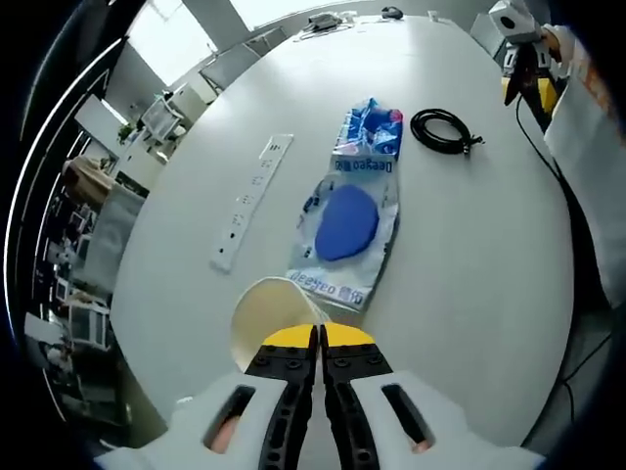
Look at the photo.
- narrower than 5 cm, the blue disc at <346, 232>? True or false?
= false
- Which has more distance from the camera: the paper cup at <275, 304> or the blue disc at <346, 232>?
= blue disc
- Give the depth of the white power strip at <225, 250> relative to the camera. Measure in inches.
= 12.8
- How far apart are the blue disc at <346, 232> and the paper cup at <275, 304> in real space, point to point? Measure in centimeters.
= 14.8
